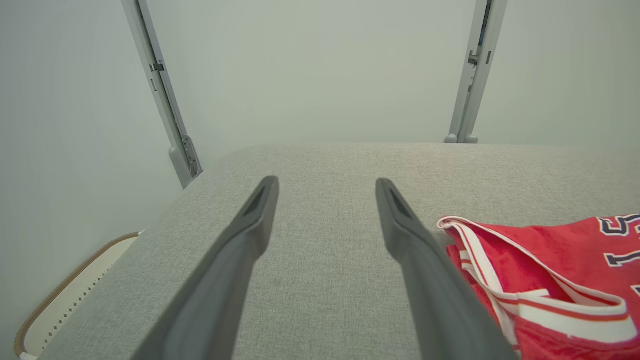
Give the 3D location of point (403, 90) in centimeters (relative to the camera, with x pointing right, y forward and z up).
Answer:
(26.9, 77.8, 26.3)

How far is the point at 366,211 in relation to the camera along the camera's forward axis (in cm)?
30.8

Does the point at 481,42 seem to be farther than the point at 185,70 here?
No

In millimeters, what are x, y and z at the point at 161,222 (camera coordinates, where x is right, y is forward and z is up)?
(-226, 345, -72)

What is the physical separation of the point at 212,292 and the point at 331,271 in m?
0.20

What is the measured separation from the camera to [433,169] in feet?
1.26

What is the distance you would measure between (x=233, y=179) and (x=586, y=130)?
1.09 metres

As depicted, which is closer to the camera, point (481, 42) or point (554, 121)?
point (481, 42)

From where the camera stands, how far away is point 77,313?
0.24 meters

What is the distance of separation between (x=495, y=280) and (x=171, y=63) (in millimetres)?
987

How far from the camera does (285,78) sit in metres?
0.80

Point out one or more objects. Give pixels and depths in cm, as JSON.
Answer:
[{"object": "garment", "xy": [549, 270], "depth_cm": 18.4}, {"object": "basket", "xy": [65, 300], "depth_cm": 47.0}]

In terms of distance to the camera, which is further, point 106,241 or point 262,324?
point 106,241

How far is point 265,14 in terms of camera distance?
0.70 metres

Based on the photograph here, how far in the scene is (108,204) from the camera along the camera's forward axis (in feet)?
1.92

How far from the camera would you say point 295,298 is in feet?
0.73

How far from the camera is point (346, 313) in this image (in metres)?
0.21

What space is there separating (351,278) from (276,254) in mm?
84
